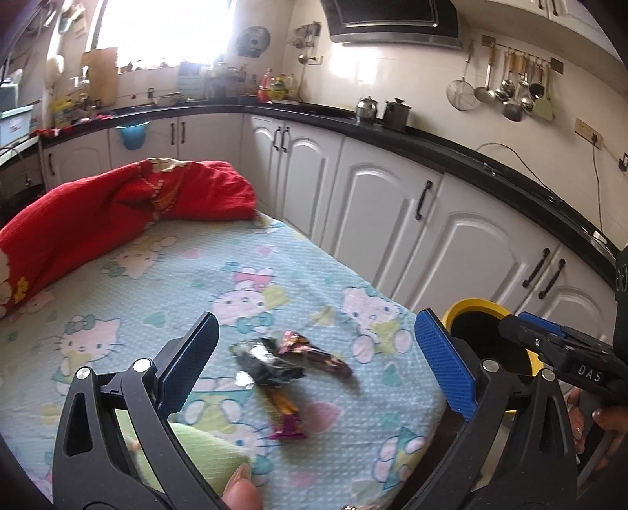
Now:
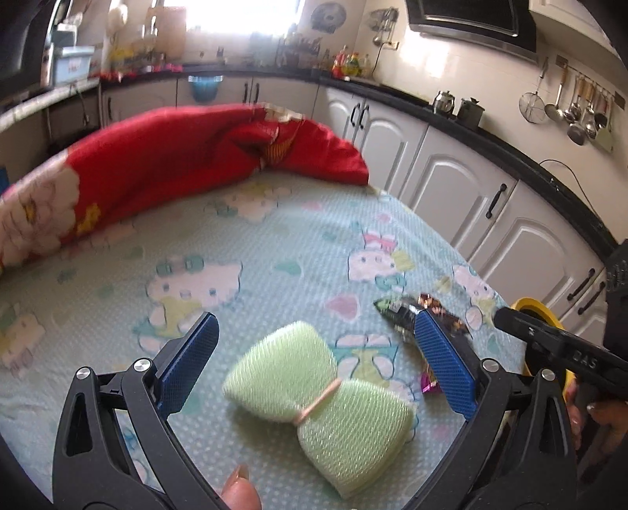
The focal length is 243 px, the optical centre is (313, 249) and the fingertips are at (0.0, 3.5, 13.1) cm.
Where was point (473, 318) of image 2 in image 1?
[363, 349]
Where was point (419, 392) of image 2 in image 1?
[272, 437]
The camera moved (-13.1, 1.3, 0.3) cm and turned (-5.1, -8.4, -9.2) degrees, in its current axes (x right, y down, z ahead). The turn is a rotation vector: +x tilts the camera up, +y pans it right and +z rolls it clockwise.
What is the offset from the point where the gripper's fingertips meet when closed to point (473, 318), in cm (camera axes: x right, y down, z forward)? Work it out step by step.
Match in image 1: (363, 349)
Lens distortion: too large to triangulate
Depth by eye ≈ 25.6 cm
Right of the camera ≈ 20.9 cm
Down from the camera ≈ 9.0 cm
Offset = (right, down, depth) − fingertips = (20.9, 9.0, 25.6) − (0.0, 3.5, 13.1) = (20.9, 5.5, 12.5) cm
Is that point where the fingertips would close? no
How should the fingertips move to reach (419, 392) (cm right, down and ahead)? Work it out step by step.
Match in image 1: (272, 437)
Lens distortion: too large to triangulate
Depth by eye ≈ 17.7 cm
Right of the camera ≈ 9.7 cm
Down from the camera ≈ 13.0 cm
Offset = (right, down, depth) − fingertips = (9.7, 13.0, 17.7) − (0.0, 3.5, 13.1) = (9.7, 9.5, 4.6) cm
Is that point where the fingertips would close? no
